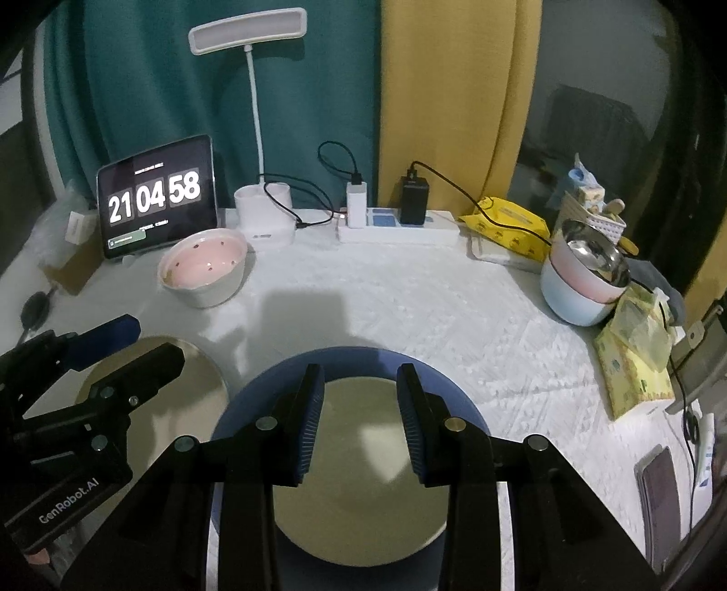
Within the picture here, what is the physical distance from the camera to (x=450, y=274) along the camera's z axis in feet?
1.21

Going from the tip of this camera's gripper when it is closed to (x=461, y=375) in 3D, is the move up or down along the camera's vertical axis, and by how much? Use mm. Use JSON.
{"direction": "down", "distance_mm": 41}

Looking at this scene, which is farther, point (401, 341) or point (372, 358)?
point (401, 341)

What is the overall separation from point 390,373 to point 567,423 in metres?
0.21

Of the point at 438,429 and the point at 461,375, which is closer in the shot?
the point at 438,429

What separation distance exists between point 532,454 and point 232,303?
1.107 feet

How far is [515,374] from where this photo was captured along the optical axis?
256mm

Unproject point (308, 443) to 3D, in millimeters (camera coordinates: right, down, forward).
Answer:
(-17, 47, 81)

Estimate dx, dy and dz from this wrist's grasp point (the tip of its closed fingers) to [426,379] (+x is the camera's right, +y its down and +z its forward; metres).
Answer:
(0.041, 0.016, 0.040)

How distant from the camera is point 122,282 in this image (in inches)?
13.30

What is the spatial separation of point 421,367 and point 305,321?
169 mm

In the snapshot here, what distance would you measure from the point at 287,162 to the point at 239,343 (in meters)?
0.29

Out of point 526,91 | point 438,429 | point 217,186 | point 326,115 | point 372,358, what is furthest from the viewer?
point 217,186

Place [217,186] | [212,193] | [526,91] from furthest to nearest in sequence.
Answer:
[217,186] → [212,193] → [526,91]

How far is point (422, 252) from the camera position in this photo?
40.3 cm

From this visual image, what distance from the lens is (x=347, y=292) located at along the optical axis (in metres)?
0.34

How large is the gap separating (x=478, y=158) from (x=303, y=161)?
10.80 inches

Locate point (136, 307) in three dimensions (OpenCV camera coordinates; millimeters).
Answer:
(-319, 14, 307)

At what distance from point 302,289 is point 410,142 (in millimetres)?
261

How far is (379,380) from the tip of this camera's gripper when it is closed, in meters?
0.04

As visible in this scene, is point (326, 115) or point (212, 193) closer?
point (326, 115)

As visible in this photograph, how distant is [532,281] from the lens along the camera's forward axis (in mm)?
360

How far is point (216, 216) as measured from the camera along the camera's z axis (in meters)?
0.41

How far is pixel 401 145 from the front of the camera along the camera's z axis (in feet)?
1.21

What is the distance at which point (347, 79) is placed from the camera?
32.1 centimetres

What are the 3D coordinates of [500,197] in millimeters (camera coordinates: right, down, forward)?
(236, -168, 409)

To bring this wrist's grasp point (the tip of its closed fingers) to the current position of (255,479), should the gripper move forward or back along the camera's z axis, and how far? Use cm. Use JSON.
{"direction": "back", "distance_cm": 7.4}
